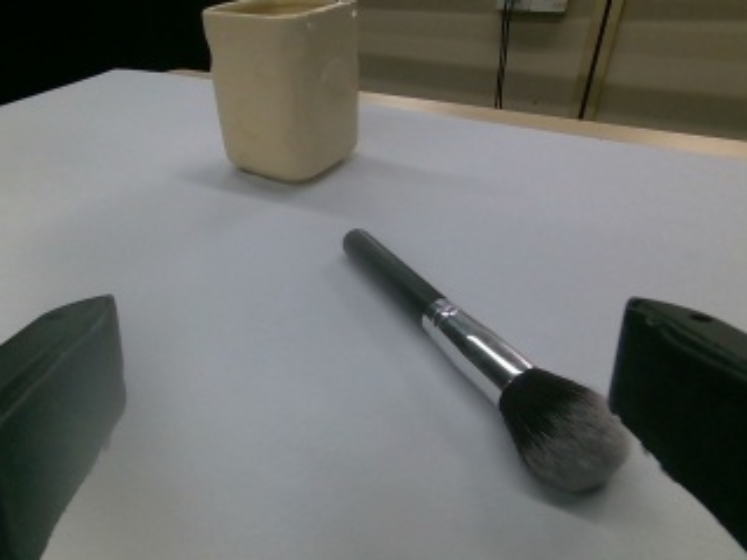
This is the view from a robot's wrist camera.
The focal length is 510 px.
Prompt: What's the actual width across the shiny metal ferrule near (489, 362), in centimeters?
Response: 1.8 centimeters

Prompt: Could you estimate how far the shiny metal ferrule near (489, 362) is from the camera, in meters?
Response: 0.188 meters

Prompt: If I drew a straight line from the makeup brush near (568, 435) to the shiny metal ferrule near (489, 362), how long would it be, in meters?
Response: 0.039 meters

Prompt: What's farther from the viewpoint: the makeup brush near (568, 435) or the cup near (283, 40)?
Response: the cup

